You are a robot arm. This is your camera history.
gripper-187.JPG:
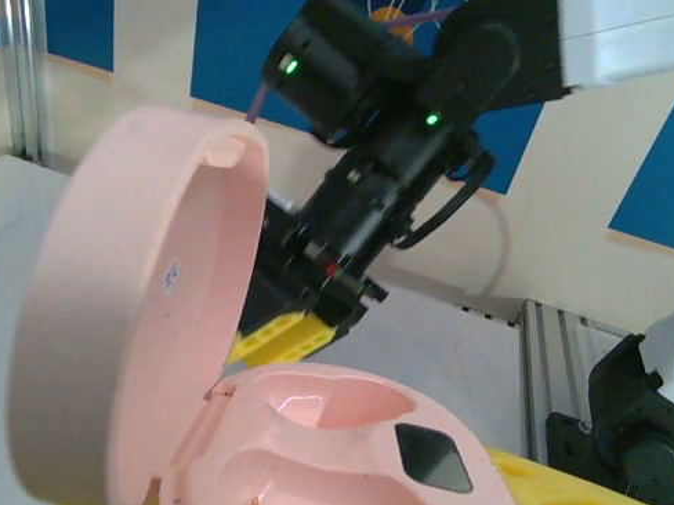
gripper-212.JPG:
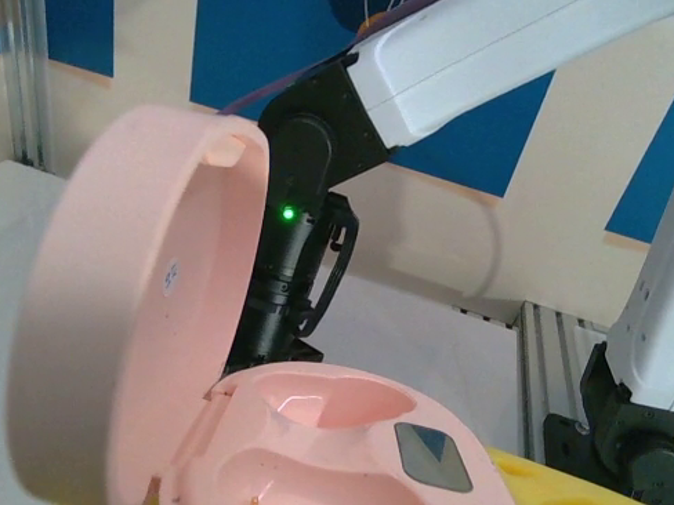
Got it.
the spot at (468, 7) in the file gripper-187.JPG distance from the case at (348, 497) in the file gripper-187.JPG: 271 mm
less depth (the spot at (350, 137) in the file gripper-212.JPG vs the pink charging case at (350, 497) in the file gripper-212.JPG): the pink charging case at (350, 497) in the file gripper-212.JPG
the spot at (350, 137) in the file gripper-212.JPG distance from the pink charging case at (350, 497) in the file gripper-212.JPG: 239 mm
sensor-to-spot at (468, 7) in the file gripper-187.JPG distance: 281 mm
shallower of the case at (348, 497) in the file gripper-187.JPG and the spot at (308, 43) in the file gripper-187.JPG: the case at (348, 497) in the file gripper-187.JPG
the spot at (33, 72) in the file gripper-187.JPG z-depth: 734 mm
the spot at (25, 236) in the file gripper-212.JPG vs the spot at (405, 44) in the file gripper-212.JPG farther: the spot at (25, 236) in the file gripper-212.JPG
